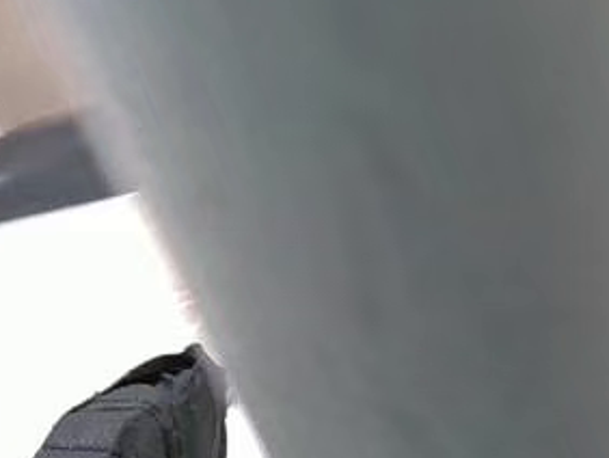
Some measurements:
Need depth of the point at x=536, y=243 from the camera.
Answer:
Relative to the camera, the point at x=536, y=243 sits at a depth of 44 mm.
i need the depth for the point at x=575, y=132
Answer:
From the look of it, the point at x=575, y=132 is 40 mm from the camera.
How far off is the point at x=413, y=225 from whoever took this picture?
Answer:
The camera depth at the point at x=413, y=225 is 44 mm.
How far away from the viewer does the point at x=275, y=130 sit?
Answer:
In this image, the depth of the point at x=275, y=130 is roughly 44 mm.
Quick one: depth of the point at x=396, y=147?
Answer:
In camera coordinates, the point at x=396, y=147 has a depth of 42 mm.
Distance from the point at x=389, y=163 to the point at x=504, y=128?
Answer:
The point at x=389, y=163 lies at a distance from the point at x=504, y=128 of about 6 mm.
